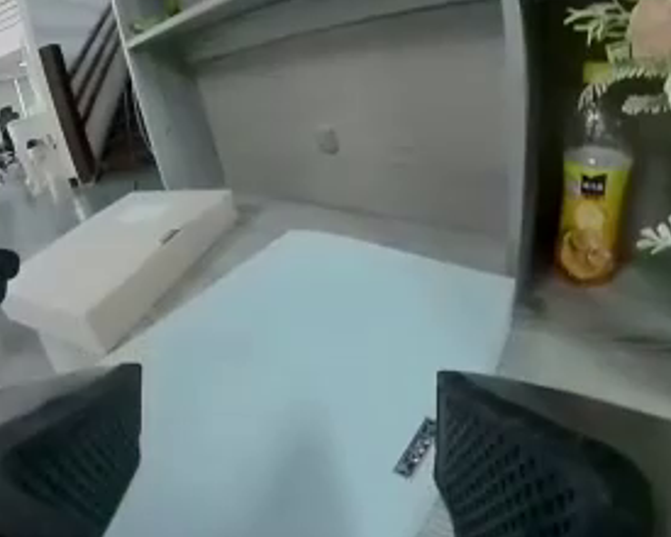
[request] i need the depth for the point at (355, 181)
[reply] 54.7cm
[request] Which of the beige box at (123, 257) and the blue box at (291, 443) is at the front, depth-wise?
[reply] The blue box
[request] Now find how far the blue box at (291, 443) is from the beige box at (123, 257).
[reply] 34.7cm
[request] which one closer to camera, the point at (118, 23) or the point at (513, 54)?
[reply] The point at (513, 54)
